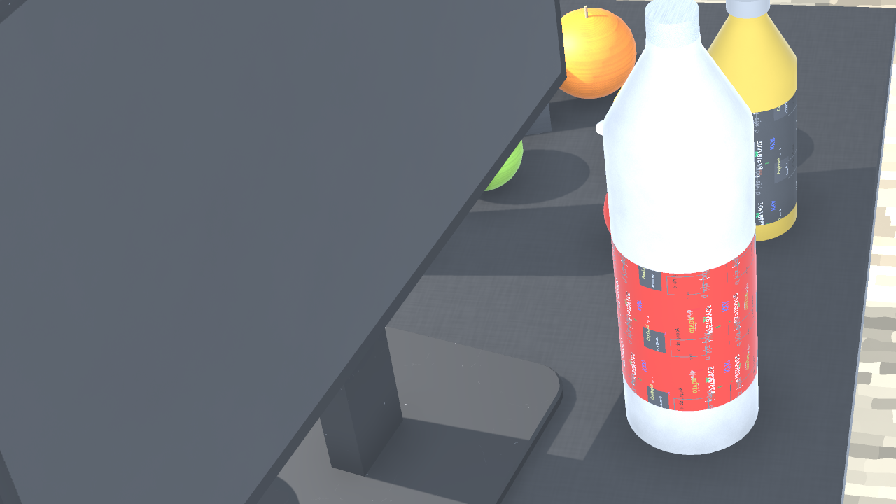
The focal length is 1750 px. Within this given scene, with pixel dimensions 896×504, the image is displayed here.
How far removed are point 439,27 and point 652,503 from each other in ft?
1.08

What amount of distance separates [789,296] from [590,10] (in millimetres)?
326

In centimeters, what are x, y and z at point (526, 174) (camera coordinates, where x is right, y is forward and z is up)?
(6.3, 139.5, 6.1)

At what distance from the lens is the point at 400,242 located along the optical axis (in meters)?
1.10

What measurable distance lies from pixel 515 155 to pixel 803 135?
0.23 metres

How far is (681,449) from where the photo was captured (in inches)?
44.82

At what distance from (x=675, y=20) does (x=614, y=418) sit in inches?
12.43

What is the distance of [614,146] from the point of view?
101.3 cm

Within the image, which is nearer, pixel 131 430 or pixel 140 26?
pixel 140 26

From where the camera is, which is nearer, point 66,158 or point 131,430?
point 66,158

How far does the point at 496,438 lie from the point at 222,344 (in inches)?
11.05

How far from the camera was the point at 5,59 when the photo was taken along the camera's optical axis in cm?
73.4

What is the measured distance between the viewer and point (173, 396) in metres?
0.90

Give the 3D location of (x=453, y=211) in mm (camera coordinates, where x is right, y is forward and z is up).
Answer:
(3, 1165, 27)

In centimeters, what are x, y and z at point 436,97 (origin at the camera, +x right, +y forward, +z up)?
(-0.7, 110.9, 9.8)

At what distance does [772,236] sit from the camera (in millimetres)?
1296

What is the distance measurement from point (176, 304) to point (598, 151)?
0.59m

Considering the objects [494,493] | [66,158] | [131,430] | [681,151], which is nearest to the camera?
[66,158]

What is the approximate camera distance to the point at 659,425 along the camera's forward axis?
1132 mm

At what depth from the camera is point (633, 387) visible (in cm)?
113.1

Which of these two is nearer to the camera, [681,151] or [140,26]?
[140,26]

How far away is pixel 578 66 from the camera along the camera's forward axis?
1420mm

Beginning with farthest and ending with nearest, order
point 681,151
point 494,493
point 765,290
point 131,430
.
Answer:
point 765,290
point 494,493
point 681,151
point 131,430
